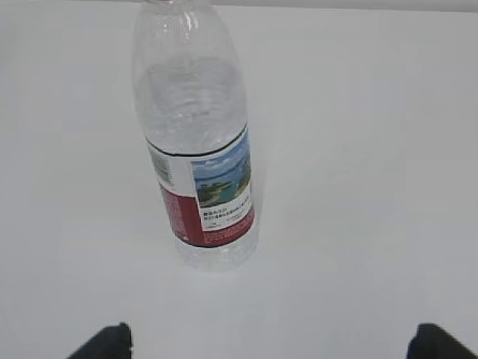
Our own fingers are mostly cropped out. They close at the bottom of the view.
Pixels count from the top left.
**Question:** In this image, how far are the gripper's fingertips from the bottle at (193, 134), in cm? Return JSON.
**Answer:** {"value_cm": 19.1}

